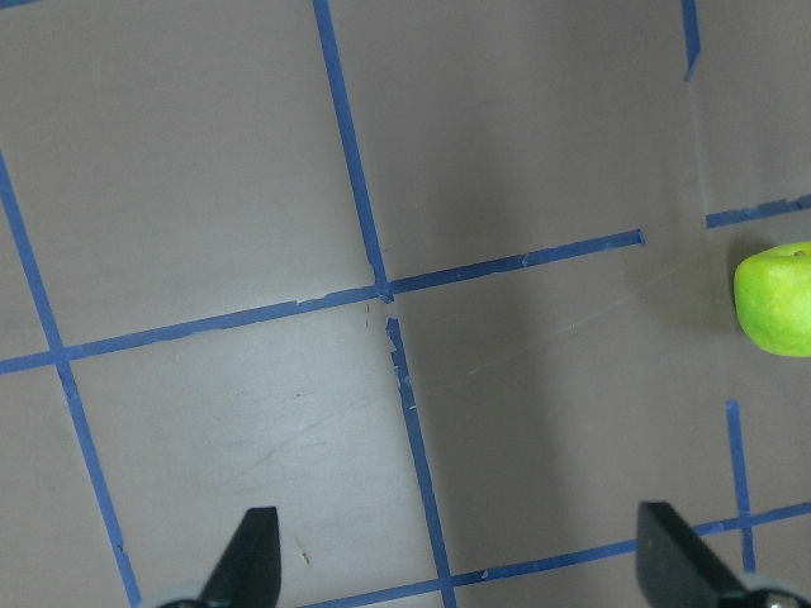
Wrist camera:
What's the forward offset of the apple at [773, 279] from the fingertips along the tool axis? 23.2 centimeters.
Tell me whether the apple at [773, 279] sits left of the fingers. No.
